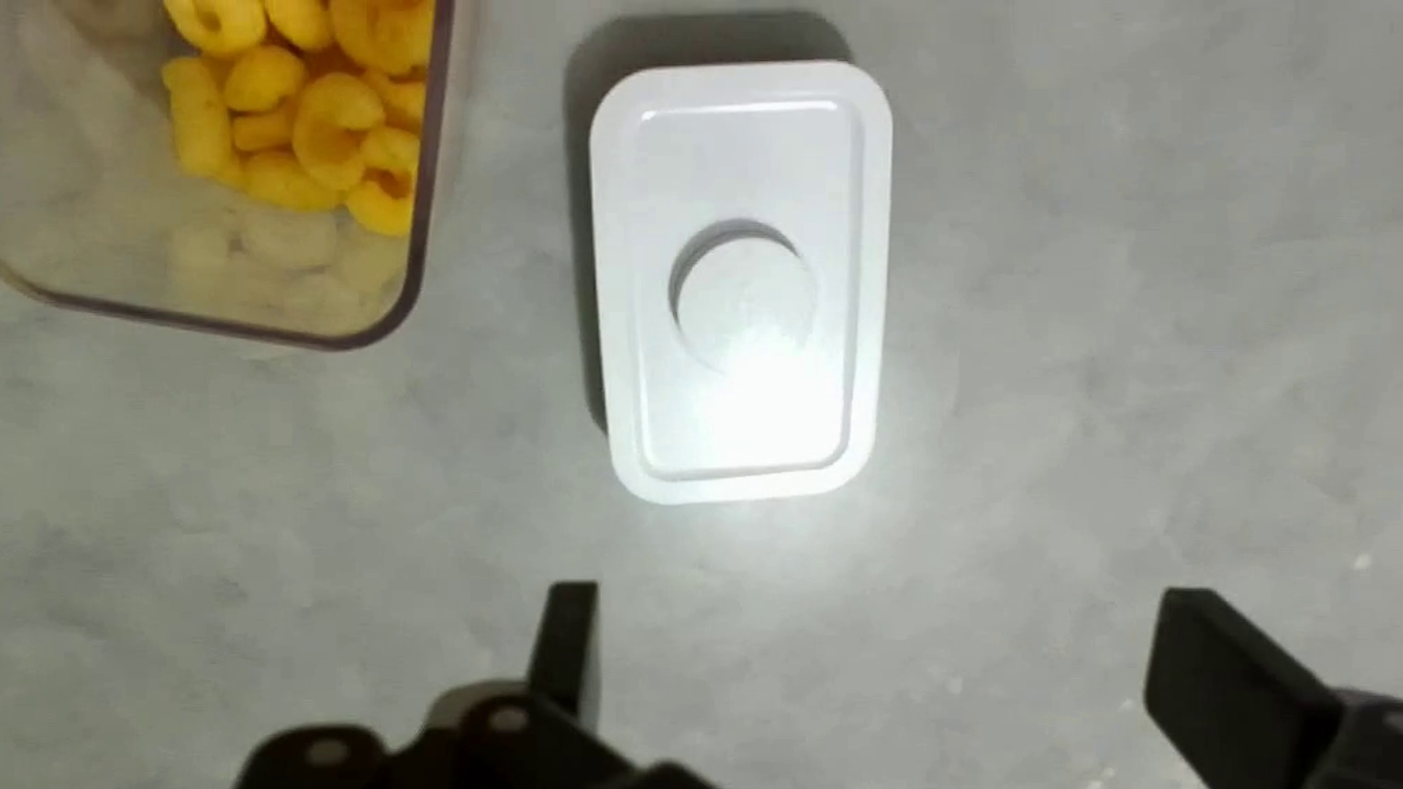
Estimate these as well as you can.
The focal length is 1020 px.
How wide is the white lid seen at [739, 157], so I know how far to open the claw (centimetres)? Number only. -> 11.3
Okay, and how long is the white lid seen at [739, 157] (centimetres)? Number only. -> 17.0
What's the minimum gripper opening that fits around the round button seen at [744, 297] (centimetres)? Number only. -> 5.5
